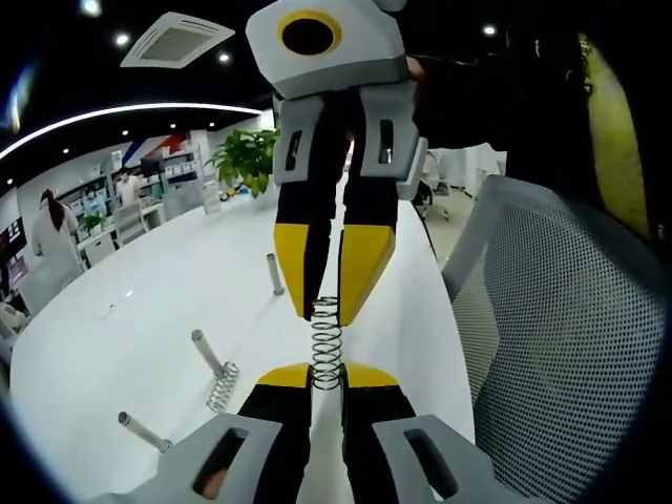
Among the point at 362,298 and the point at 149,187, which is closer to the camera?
the point at 362,298

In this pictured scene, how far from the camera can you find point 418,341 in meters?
0.20

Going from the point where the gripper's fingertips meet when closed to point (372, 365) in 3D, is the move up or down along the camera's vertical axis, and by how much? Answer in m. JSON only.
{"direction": "down", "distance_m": 0.035}

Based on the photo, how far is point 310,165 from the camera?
0.347 ft

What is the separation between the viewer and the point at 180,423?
12.2 cm

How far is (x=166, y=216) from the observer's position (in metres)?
2.49

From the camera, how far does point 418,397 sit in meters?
0.15

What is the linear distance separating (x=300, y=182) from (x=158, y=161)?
4468 millimetres

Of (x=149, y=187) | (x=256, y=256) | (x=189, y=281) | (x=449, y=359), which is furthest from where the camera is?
(x=149, y=187)

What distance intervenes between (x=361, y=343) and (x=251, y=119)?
7146 millimetres

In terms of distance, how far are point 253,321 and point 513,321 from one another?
0.29 meters

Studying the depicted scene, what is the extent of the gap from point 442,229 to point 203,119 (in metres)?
6.77

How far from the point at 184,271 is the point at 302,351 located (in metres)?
0.34

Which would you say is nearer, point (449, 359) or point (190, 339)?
point (449, 359)

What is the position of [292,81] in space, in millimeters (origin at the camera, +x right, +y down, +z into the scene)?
(-21, -98, 90)

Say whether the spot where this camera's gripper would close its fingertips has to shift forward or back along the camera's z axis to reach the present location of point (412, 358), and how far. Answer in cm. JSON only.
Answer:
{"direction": "forward", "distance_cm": 6.8}

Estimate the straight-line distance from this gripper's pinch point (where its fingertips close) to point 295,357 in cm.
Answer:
9.8

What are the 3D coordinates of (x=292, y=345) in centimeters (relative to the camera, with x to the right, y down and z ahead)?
(-3.9, 8.6, 21.3)

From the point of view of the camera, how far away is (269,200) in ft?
2.59

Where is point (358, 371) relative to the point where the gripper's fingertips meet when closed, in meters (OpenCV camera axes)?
(0.010, -0.006, -0.019)

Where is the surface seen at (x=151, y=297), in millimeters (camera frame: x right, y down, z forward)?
(-329, 66, 307)

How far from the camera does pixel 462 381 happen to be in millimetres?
149

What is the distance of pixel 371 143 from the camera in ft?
0.31

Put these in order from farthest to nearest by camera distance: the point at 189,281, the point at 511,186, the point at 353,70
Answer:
the point at 189,281
the point at 511,186
the point at 353,70

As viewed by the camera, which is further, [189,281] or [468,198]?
[468,198]

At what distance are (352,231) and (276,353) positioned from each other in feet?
0.55

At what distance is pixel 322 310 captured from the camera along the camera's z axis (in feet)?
0.36
